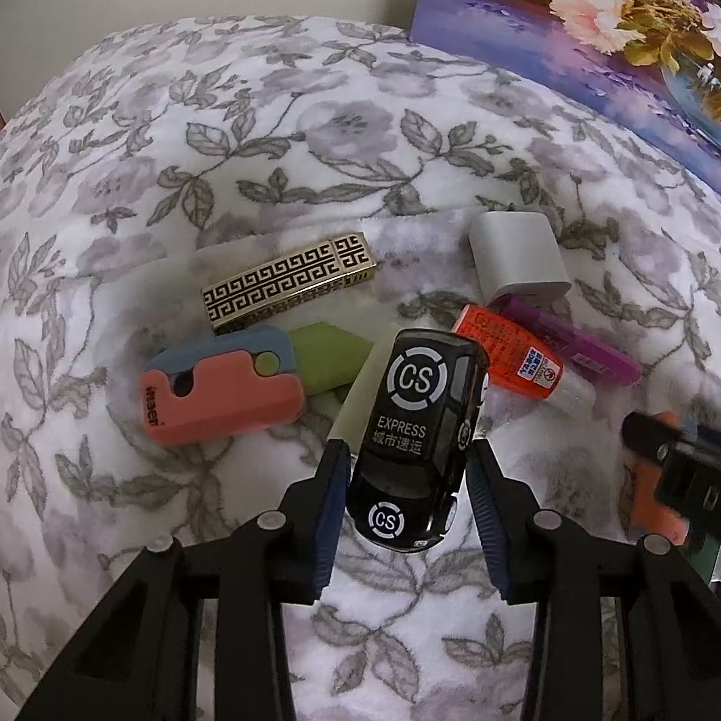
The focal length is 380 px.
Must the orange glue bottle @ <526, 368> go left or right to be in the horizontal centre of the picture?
left
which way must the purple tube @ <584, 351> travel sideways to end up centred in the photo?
left
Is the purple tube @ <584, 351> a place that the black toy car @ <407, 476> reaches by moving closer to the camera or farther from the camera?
farther
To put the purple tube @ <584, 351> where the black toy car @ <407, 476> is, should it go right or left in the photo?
left
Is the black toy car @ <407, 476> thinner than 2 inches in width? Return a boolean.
true
